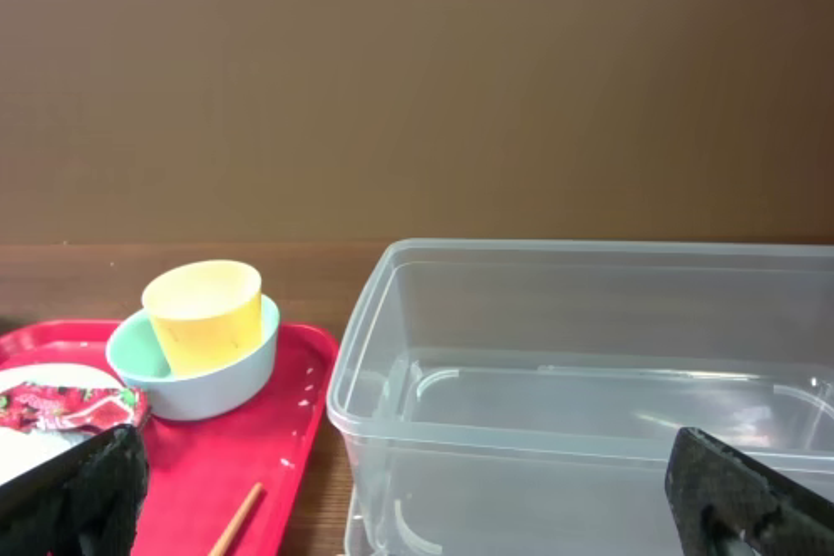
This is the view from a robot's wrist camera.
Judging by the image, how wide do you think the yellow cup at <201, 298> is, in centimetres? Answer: roughly 7 cm
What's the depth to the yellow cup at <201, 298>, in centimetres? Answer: roughly 36 cm
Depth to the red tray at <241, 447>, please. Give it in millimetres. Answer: roughly 344 mm
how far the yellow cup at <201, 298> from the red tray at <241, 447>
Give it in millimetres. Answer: roughly 99 mm
